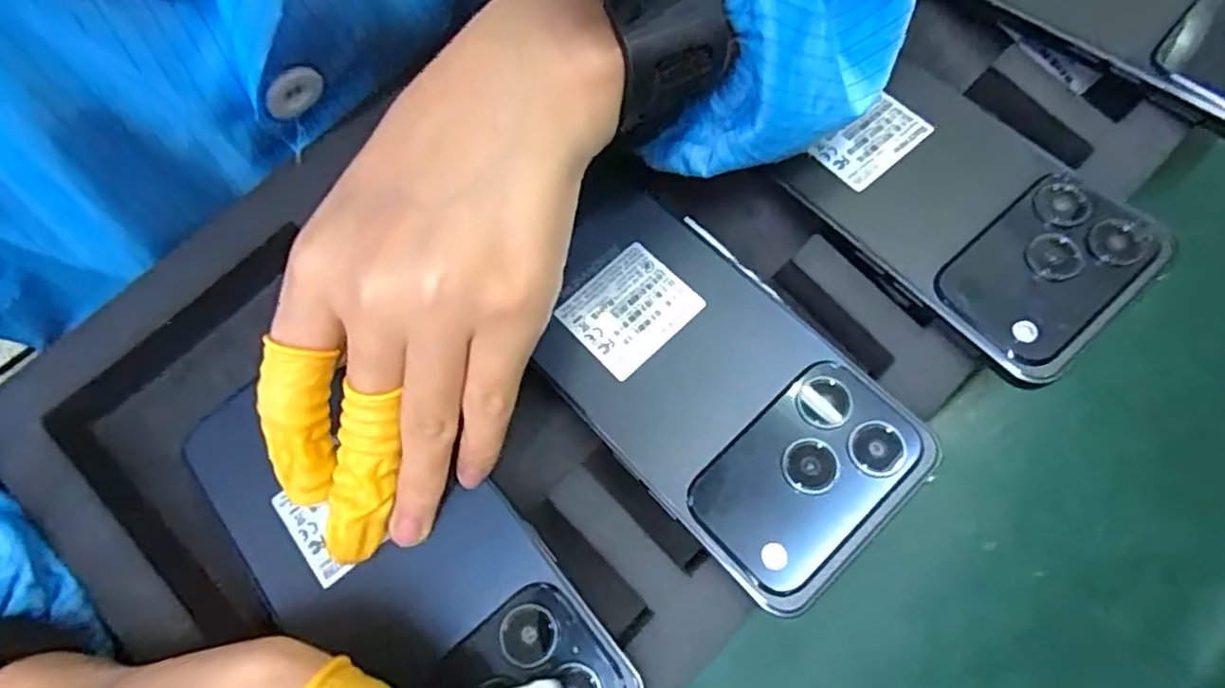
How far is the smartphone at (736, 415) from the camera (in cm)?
21.4
